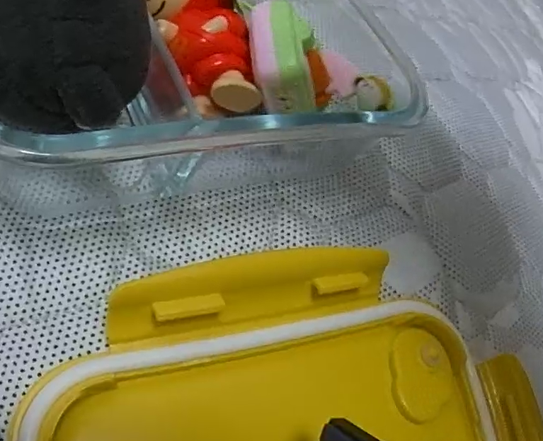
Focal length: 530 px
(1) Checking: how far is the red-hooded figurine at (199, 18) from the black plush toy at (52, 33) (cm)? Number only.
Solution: 7.5
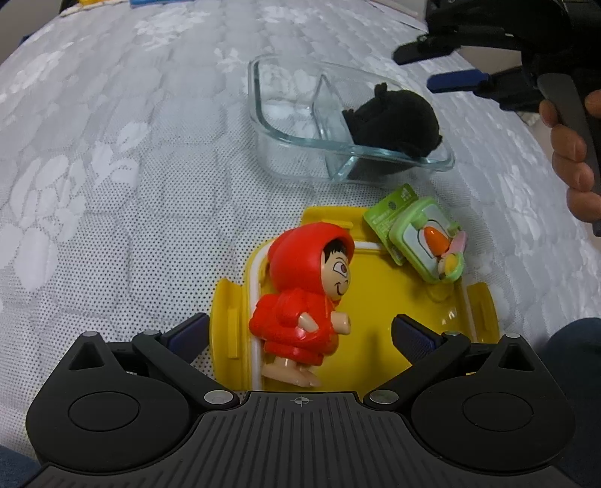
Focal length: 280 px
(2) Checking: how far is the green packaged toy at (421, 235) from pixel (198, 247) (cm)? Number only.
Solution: 15.4
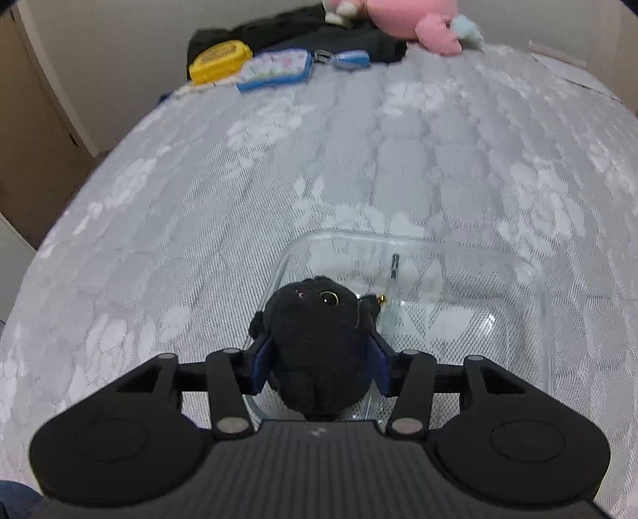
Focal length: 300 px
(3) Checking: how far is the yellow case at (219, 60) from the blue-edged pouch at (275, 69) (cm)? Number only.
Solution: 20.2
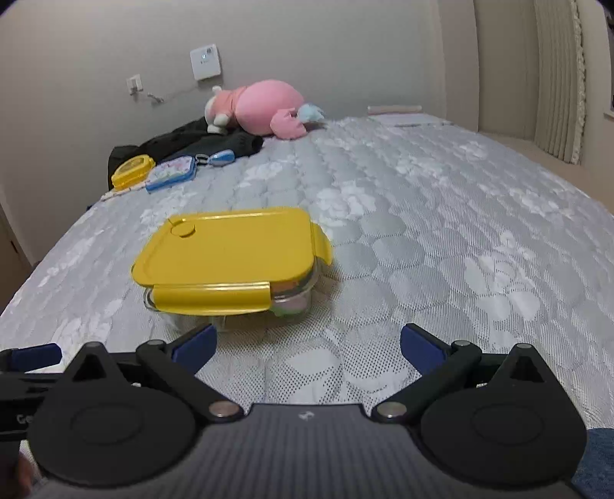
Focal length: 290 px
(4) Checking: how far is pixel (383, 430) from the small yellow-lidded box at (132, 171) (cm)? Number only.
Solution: 97.6
